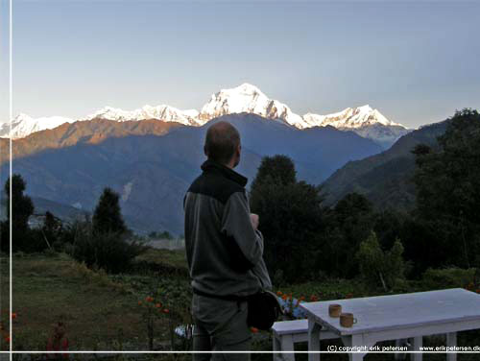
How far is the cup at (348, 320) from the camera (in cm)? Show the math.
Opposite edges: (339, 320), (357, 320)
Actual size ~ 10.3 cm
Size in the image = 357 - 339 = 18 px
Focal length ~ 430 px
Depth = focal length * actual size / size in the image = 430 * 10.3 / 18 = 246.1 cm
